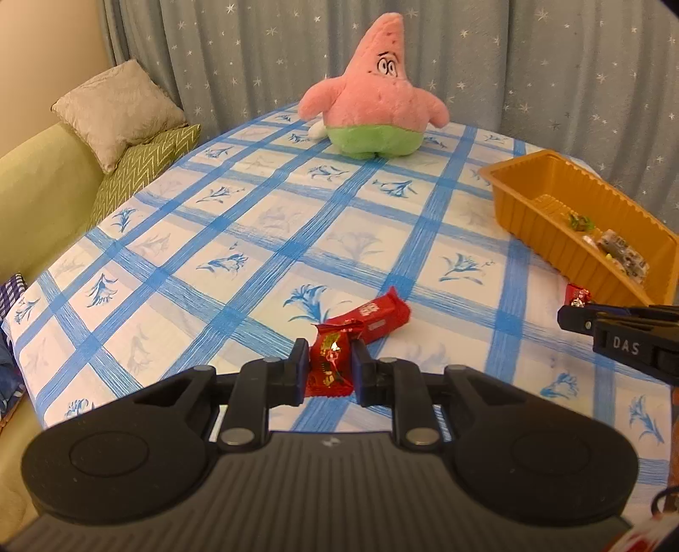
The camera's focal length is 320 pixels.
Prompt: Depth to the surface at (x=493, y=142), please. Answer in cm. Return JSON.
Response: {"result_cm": 56}

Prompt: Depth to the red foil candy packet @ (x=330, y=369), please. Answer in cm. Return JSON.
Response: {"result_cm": 14}

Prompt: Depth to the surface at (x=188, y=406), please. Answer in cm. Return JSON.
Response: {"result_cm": 7}

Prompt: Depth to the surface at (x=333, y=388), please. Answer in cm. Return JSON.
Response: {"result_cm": 14}

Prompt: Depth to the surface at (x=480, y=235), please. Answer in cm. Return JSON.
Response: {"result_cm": 35}

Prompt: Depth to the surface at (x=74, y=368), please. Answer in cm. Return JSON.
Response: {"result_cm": 23}

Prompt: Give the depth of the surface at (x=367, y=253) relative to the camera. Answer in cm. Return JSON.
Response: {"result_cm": 33}

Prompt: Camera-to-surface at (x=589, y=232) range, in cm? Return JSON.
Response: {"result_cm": 33}

